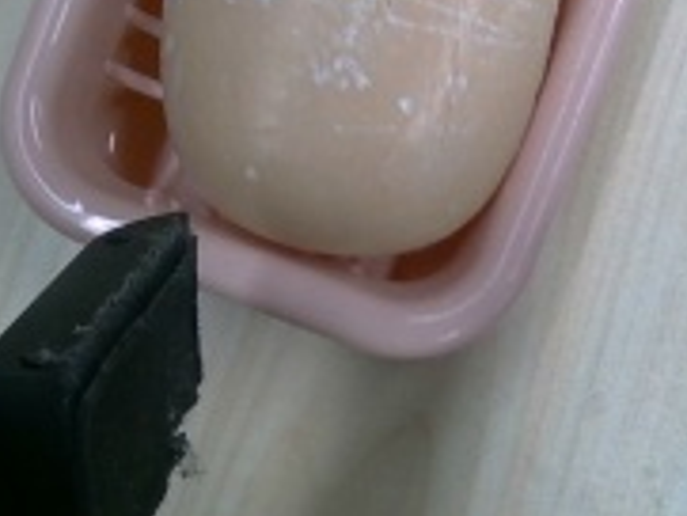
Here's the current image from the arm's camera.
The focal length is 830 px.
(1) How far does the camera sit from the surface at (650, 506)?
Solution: Depth: 15.0 centimeters.
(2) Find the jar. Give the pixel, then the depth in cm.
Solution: I can't spot any jar.
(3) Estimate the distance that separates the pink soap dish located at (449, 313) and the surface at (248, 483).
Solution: ~6.0 centimeters
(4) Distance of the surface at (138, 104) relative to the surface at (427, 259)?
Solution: Estimated: 5.7 centimeters.
